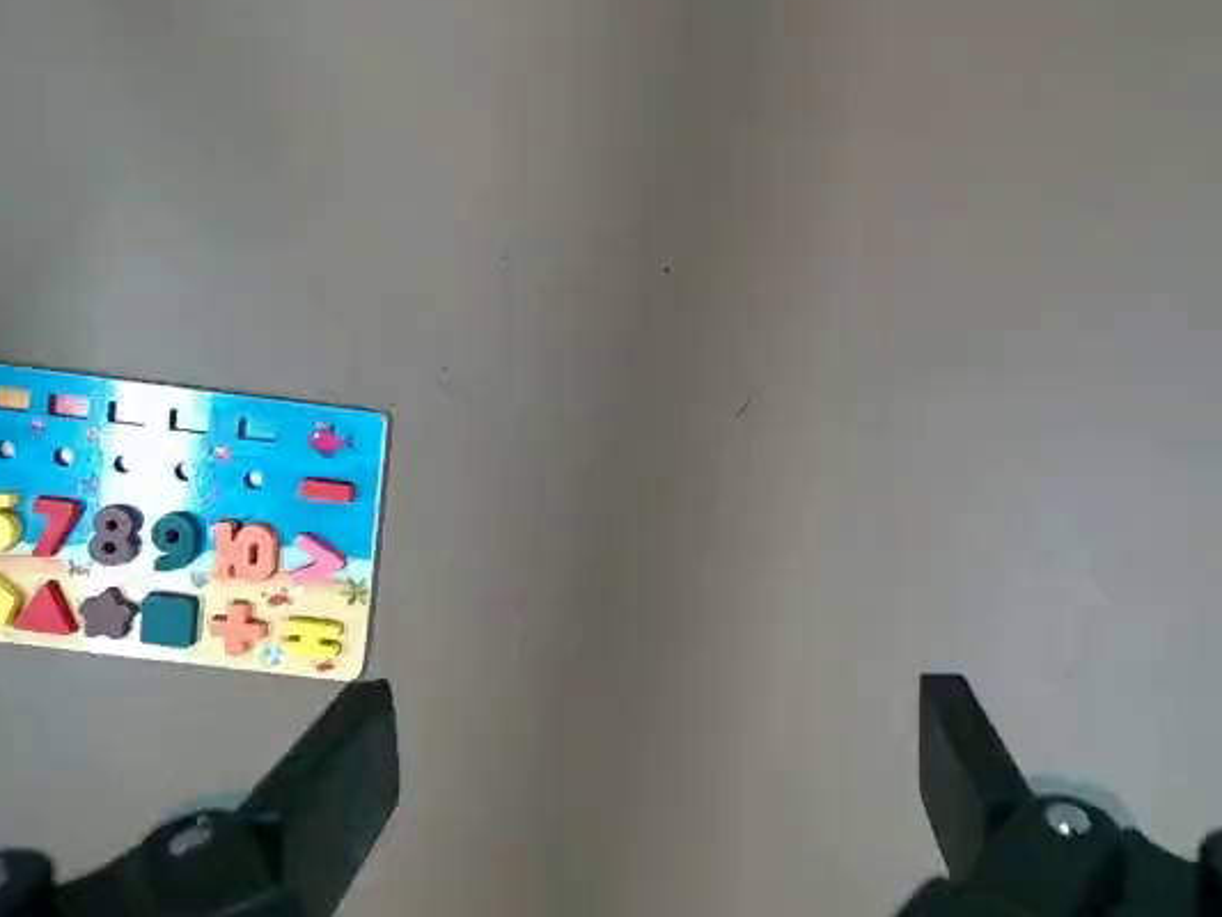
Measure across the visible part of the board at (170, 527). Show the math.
True span ≈ 17.8 cm
Opposite edges: (156, 658), (186, 389)
Apparent span = √((186 − 156)² + (658 − 389)²) = 271 px
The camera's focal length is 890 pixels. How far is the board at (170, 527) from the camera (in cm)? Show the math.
Depth = focal length × true span ÷ apparent span = 890 × 17.8 ÷ 271 = 58.5 cm
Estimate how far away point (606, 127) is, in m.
0.56
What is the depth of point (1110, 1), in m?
0.56
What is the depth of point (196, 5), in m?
0.55
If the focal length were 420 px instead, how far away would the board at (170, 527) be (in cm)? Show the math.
Depth = focal length × true span ÷ apparent span = 420 × 17.8 ÷ 271 = 27.6 cm
